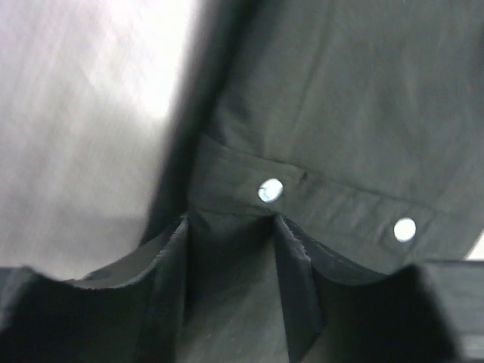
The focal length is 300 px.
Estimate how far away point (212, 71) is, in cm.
13.5
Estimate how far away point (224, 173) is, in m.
0.129
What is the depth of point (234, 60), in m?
0.127
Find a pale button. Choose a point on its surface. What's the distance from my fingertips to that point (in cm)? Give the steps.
Where the fingertips would meet: pixel (235, 219), depth ≈ 14.9 cm
Pale button: pixel (271, 189), depth ≈ 14.2 cm
Forward = object depth - fingertip depth = 14.2 - 14.9 = -0.7 cm
Right of the fingertips ≈ 1.7 cm
Down from the fingertips ≈ -1.5 cm
Total distance = √(forward² + right² + down²) = √((-0.7)² + 1.7² + (-1.5)²) = 2.4 cm
